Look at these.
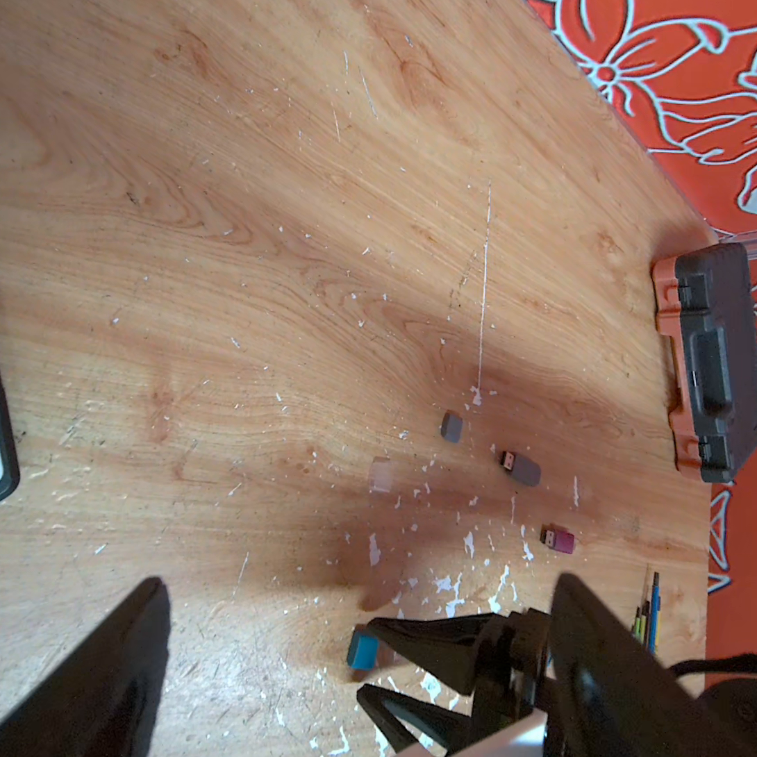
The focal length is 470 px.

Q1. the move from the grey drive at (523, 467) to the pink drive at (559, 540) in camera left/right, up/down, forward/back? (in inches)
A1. right 1.6 in, down 2.7 in, forward 1.0 in

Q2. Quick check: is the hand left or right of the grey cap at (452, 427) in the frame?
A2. left

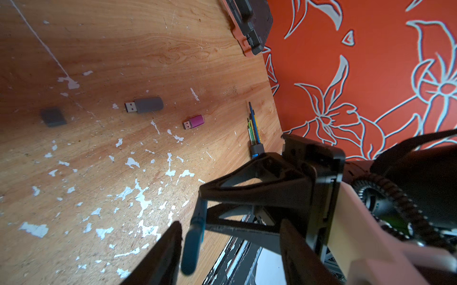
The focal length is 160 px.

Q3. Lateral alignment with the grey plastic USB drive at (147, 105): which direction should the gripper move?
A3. left

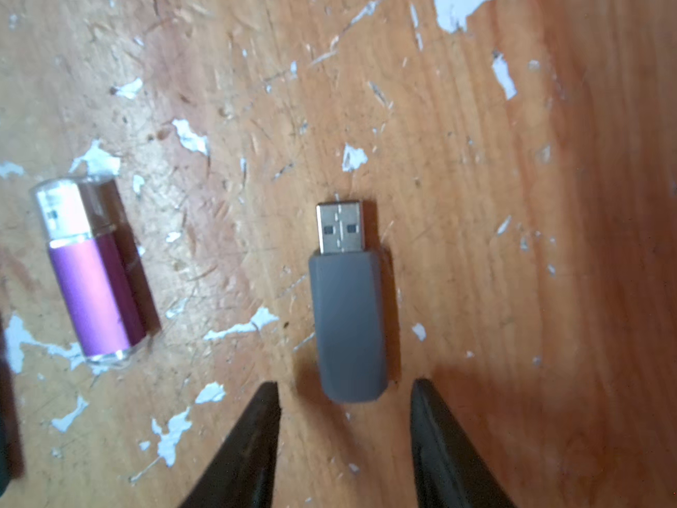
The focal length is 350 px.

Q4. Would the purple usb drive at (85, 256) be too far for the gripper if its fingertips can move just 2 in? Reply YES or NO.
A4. YES

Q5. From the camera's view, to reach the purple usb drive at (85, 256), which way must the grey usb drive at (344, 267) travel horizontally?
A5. left

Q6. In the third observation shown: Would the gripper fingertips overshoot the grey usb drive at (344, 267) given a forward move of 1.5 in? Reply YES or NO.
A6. YES

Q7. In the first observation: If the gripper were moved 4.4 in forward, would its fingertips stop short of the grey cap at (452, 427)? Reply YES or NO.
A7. YES

